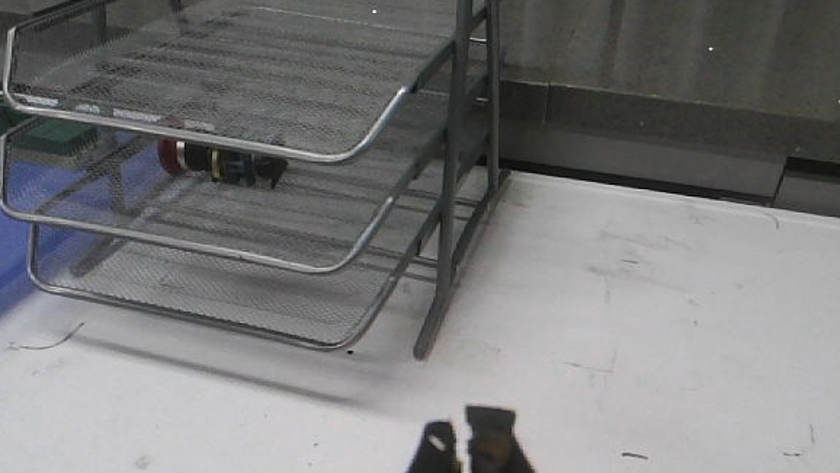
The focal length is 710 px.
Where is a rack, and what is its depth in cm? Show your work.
Location: (320, 57)
Opposite edges: (25, 123), (498, 154)
Apparent size = √((498 - 25)² + (154 - 123)²) = 474 px
Real size ≈ 35.6 cm
Depth = focal length · real size / apparent size = 710 · 35.6 / 474 = 53.3 cm
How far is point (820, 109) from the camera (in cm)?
63.7
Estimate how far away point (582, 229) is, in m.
0.641
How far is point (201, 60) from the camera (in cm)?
50.8
